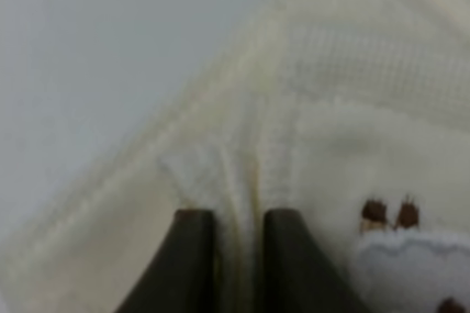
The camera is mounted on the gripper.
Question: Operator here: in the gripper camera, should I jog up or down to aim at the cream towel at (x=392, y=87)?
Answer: up

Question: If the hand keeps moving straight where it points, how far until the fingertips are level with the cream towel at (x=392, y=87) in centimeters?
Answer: 2.7 cm

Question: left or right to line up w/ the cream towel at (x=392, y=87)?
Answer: right

